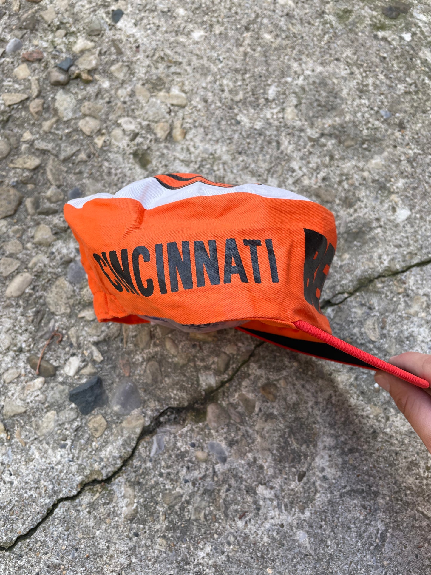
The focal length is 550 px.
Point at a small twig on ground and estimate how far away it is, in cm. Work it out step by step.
Pixel: (46, 346)
Edges: (36, 374), (58, 331)
Size in pixels = √((58 − 36)² + (374 − 331)²) = 48 px
True size ≈ 4.2 cm
Depth = focal length × true size / size in pixels = 550 × 4.2 / 48 = 48.1 cm
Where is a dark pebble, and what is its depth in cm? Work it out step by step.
Pixel: (88, 395)
Edges: (76, 406), (103, 384)
Size in pixels = √((103 − 76)² + (406 − 384)²) = 35 px
True size ≈ 2.9 cm
Depth = focal length × true size / size in pixels = 550 × 2.9 / 35 = 45.6 cm
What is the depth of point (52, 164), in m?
0.502
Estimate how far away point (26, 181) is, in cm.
50.0
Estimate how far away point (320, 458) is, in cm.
46.5
